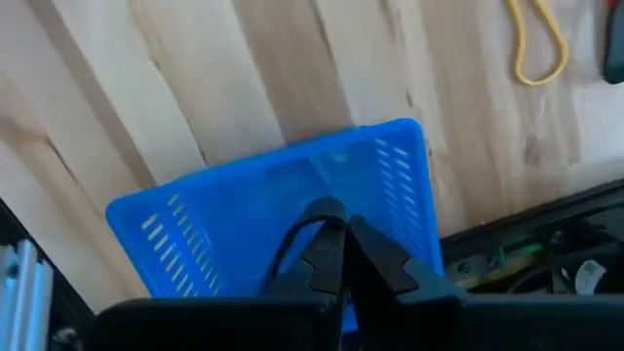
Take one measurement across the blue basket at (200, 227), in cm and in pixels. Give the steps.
True size ≈ 15.3 cm
Opposite edges: (118, 239), (431, 195)
Apparent size = √((431 - 118)² + (239 - 195)²) = 316 px
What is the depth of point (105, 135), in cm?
18.9
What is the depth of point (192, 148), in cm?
19.6
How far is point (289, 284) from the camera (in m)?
0.06
